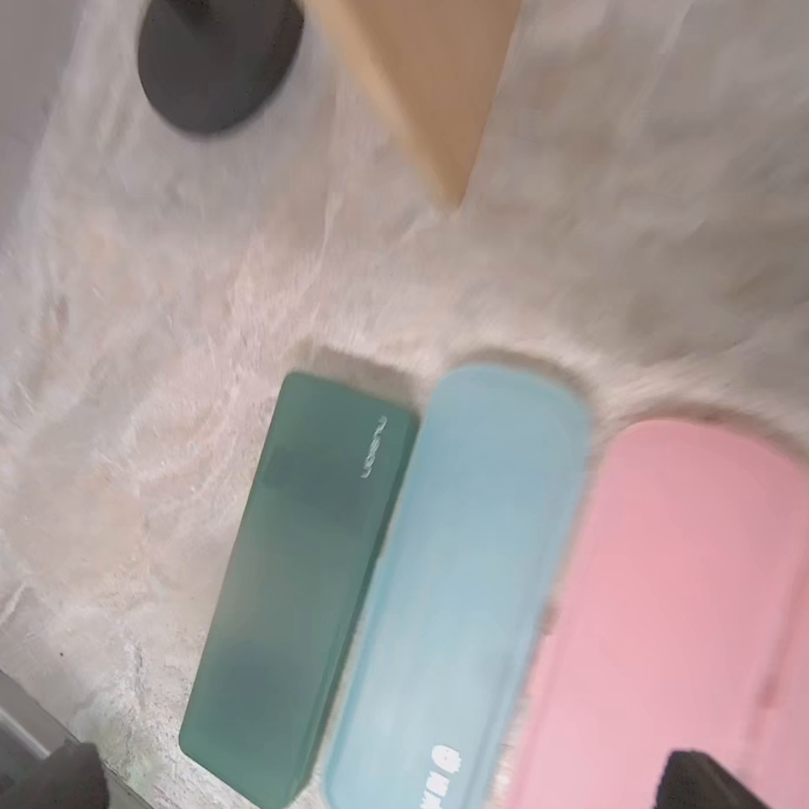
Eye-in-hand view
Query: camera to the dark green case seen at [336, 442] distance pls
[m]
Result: About 0.312 m.
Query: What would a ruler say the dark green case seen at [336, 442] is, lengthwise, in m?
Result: 0.210 m end to end.
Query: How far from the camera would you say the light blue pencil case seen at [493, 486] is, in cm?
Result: 28.0 cm or so.
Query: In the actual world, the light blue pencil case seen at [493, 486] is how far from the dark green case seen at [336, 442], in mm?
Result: Looks like 86 mm.
